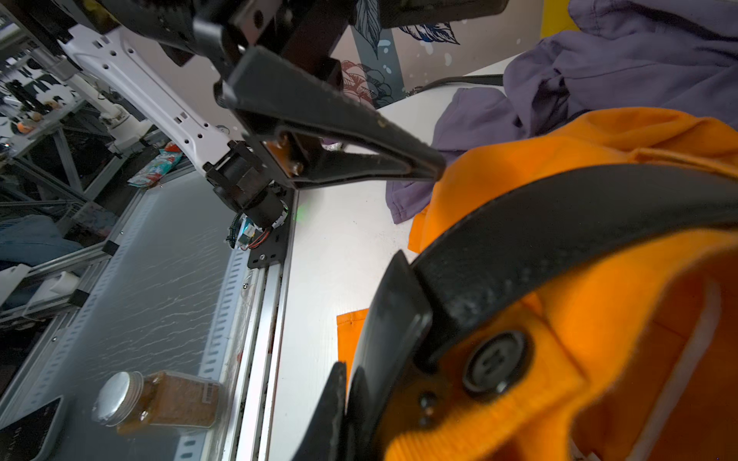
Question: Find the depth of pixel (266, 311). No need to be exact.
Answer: About 40 cm.

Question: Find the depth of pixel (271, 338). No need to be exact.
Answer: About 37 cm.

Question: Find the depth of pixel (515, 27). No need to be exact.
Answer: About 59 cm.

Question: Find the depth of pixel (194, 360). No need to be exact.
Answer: About 39 cm.

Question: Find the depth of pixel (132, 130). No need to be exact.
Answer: About 109 cm.

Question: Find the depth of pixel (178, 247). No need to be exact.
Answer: About 57 cm.

